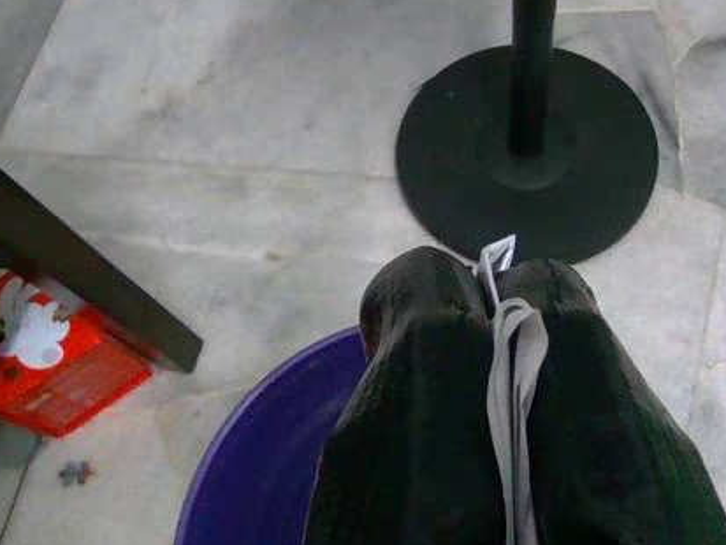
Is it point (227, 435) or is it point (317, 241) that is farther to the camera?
point (317, 241)

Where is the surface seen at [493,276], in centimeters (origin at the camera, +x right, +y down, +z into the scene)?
(1.6, 0.1, 8.9)

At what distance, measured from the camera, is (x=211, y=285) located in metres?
0.778

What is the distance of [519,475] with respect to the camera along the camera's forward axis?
0.060 metres

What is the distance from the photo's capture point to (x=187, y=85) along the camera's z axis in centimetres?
88.2

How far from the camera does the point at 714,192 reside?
2.380ft

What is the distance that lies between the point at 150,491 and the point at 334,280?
0.882 ft

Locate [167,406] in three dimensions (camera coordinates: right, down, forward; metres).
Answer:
(-0.193, 0.134, 0.736)

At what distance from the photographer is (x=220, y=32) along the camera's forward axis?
90.5 centimetres

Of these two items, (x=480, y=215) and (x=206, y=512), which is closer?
(x=206, y=512)

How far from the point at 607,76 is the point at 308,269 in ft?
1.299

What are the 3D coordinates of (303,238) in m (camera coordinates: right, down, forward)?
(-0.063, -0.037, 0.783)

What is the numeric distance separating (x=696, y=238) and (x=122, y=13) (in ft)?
2.469

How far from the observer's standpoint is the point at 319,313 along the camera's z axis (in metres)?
0.747

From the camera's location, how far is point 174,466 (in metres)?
0.713

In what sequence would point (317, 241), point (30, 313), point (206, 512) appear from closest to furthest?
1. point (206, 512)
2. point (30, 313)
3. point (317, 241)

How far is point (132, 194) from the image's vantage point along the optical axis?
836 millimetres

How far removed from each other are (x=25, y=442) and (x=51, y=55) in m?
0.485

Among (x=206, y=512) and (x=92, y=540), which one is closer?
(x=206, y=512)

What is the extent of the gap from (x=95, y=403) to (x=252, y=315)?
0.558 feet

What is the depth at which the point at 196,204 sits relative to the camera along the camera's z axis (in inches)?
32.21

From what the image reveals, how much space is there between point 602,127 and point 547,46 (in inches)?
6.69

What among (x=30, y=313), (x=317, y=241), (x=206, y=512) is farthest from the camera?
(x=317, y=241)
